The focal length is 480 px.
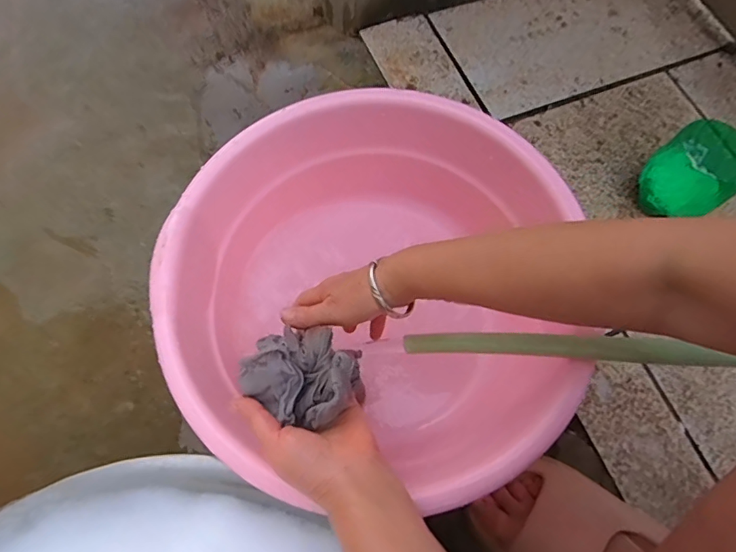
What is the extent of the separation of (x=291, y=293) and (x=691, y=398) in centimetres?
47.4

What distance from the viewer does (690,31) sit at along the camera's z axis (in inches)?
32.04

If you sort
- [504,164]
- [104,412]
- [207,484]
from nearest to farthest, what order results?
[207,484] → [504,164] → [104,412]

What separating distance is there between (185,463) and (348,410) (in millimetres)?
154

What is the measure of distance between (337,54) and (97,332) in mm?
511

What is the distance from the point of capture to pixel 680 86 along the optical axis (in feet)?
2.494

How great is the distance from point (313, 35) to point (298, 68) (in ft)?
0.307

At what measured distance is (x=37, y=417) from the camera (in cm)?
55.9

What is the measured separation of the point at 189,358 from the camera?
1.367 feet

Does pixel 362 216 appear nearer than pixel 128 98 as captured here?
Yes

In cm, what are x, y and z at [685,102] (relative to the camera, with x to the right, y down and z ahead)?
(47.0, -25.8, 75.0)

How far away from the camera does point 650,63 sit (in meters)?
0.761

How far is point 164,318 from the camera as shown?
42.1 cm

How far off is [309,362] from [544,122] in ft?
1.704

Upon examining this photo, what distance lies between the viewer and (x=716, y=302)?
0.822ft

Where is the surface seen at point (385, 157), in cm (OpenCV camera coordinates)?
(1.8, -13.5, 55.0)

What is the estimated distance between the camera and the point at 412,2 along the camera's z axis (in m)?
0.725

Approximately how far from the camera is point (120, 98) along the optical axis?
0.723m

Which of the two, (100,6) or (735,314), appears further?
(100,6)

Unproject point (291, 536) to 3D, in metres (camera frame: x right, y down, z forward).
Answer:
(-0.068, 0.227, 0.418)

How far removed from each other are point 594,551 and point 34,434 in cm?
62.0

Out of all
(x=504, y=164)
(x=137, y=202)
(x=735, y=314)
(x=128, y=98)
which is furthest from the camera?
(x=128, y=98)

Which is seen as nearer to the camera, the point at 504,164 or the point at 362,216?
the point at 504,164
